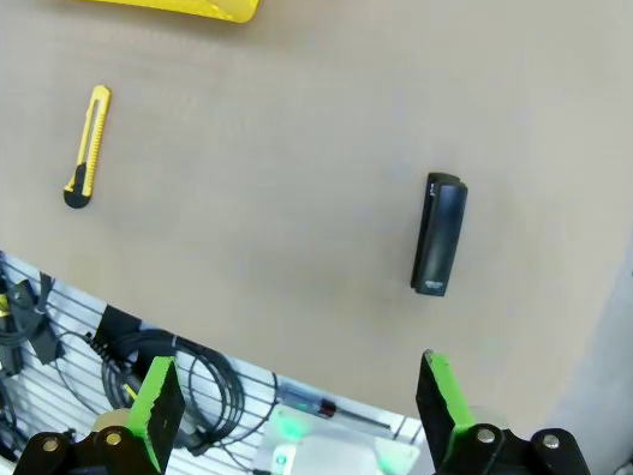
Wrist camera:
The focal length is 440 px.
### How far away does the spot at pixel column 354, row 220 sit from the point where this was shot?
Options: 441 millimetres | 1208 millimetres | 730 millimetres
441 millimetres

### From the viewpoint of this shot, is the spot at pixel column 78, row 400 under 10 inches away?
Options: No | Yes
No

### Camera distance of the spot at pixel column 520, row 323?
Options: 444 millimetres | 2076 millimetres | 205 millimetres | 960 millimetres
444 millimetres

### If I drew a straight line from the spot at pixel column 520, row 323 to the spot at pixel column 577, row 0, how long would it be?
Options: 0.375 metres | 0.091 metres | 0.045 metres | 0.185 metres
0.375 metres

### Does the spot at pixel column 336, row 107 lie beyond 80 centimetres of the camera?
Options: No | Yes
No

